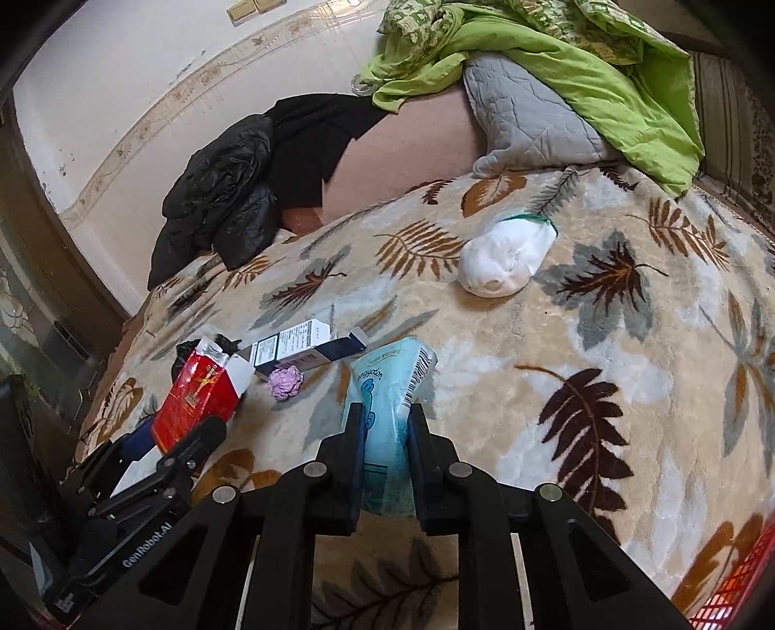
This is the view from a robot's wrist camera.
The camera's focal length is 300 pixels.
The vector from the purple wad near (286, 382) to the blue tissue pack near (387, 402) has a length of 17 cm.
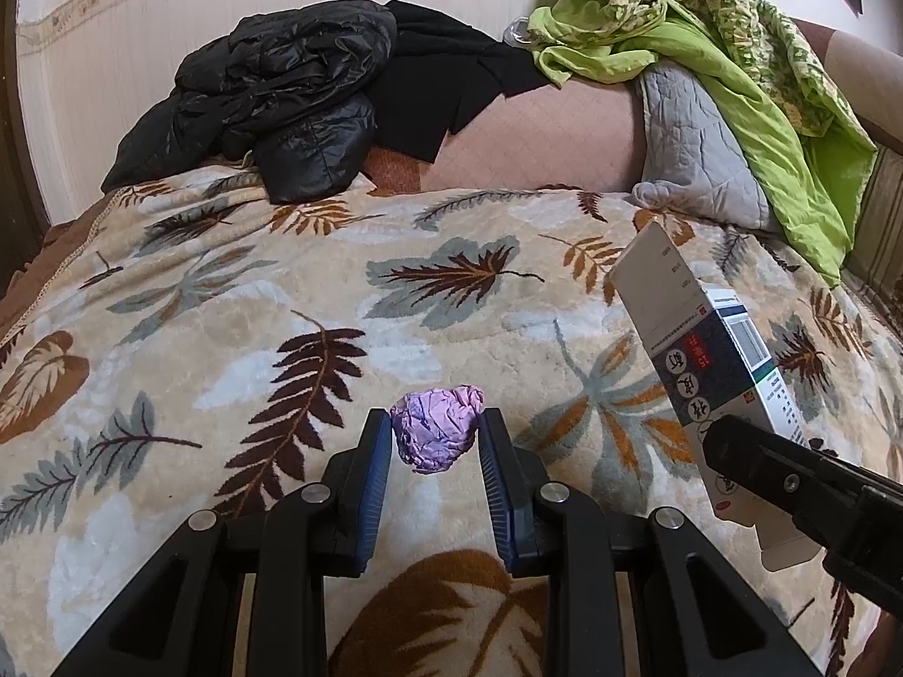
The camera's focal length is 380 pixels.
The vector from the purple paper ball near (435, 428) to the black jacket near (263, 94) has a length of 51 cm.
